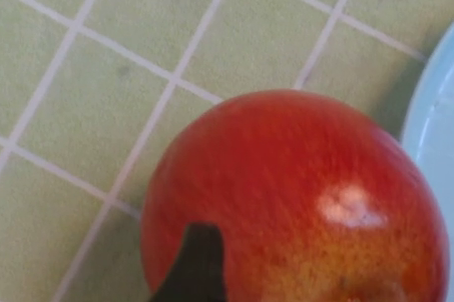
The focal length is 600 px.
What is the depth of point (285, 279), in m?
0.134
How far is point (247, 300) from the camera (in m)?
0.134
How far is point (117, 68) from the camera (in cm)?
21.6
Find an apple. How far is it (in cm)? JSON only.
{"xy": [301, 214], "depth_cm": 13.6}
